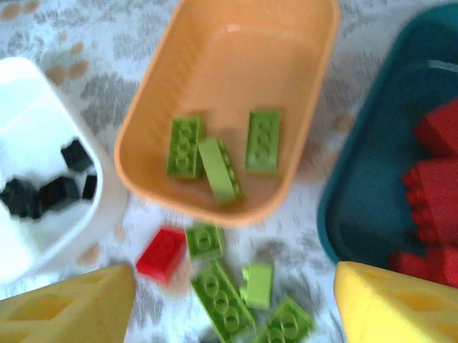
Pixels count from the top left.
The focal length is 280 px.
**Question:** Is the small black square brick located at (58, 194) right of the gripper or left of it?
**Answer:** Left.

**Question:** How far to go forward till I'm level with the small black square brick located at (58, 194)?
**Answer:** 0.194 m or so.

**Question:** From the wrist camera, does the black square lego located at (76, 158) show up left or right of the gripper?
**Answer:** Left for the black square lego located at (76, 158).

